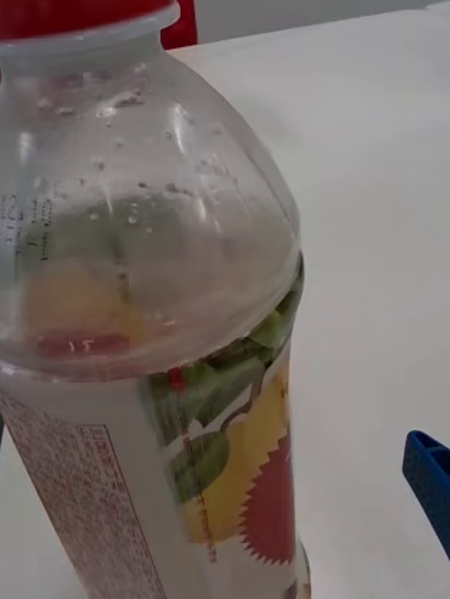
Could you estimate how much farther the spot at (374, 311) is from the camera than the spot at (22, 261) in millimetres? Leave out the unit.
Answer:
234
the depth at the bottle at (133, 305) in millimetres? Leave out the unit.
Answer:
81
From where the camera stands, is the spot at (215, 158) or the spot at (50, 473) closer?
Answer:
spot at (215, 158)
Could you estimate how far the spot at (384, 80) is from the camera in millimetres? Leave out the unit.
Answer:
637
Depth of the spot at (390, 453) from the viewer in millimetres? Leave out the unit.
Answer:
236
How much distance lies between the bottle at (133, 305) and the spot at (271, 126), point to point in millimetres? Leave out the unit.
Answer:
513
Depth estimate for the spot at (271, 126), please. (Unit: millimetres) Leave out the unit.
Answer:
561
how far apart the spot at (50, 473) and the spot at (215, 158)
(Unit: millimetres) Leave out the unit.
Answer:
66
